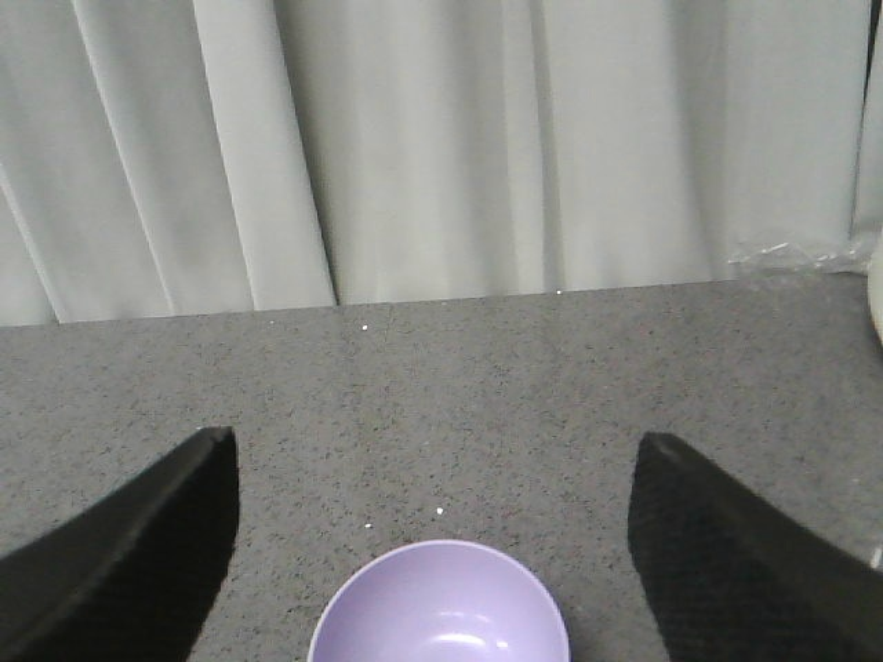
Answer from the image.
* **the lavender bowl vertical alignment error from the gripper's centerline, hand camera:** down: 23.6 cm
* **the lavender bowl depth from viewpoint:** 41.0 cm
